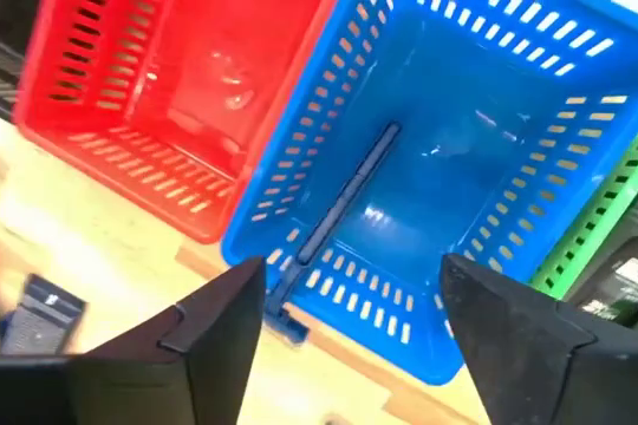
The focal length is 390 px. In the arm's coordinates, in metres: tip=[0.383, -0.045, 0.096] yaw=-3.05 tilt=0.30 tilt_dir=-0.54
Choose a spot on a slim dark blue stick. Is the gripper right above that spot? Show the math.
Slim dark blue stick: at (346, 198)
Going straight down, the gripper lands at: (393, 214)
Gap right in the image ≈ -0.019 m
Gap up in the image ≈ 0.012 m
Image right, in the arm's axes = (cos(yaw), sin(yaw)) = (cos(-3.05), sin(-3.05)) = (-0.996, -0.091)
Image up, in the arm's axes = (-sin(yaw), cos(yaw)) = (0.091, -0.996)
Move = gap right × image right + gap up × image up = -0.019 × (-0.996, -0.091) + 0.012 × (0.091, -0.996) = (0.020, -0.010) m
New position = tip + move = (0.383, -0.045) + (0.020, -0.010) = (0.403, -0.055) m
Length of the move = √(0.020² + (-0.010)²) = 0.022 m
Lined up (within 0.02 m)? 0.022 ≥ 0.02, so no
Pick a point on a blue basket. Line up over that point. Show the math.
Blue basket: at (564, 141)
Going straight down, the gripper lands at: (393, 214)
Gap right in the image ≈ 0.072 m
Gap up in the image ≈ 0.039 m
Image right, in the arm's axes = (cos(yaw), sin(yaw)) = (cos(-3.05), sin(-3.05)) = (-0.996, -0.091)
Image up, in the arm's axes = (-sin(yaw), cos(yaw)) = (0.091, -0.996)
Move = gap right × image right + gap up × image up = 0.072 × (-0.996, -0.091) + 0.039 × (0.091, -0.996) = (-0.068, -0.045) m
New position = tip + move = (0.383, -0.045) + (-0.068, -0.045) = (0.315, -0.090) m
Length of the move = √((-0.068)² + (-0.045)²) = 0.082 m
Lined up already (within 0.02 m)? 0.082 ≥ 0.02, so no
